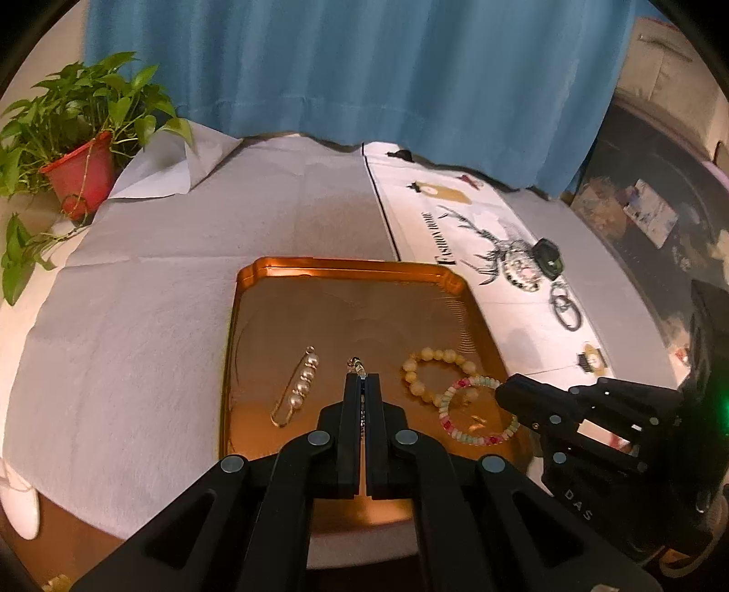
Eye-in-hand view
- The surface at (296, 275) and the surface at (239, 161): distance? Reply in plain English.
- Straight line: 35cm.
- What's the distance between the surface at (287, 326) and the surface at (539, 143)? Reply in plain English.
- 67cm or so.
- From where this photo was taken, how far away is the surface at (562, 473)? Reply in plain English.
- I'd say 9cm.
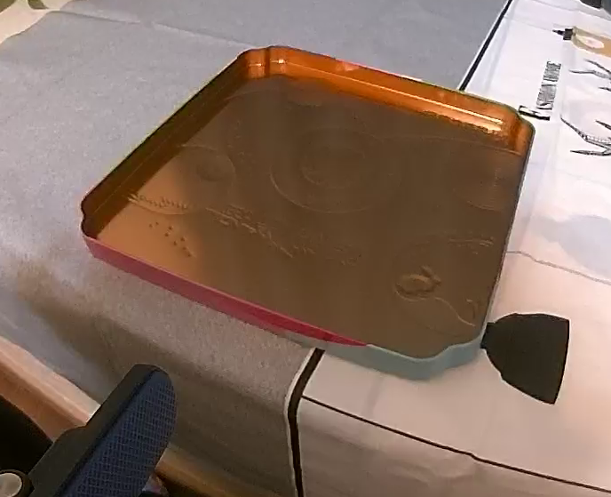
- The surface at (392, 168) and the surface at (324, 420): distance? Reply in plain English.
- Straight line: 19cm.
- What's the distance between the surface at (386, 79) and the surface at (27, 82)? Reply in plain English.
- 35cm or so.
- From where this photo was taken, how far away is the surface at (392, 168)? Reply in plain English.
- I'd say 38cm.
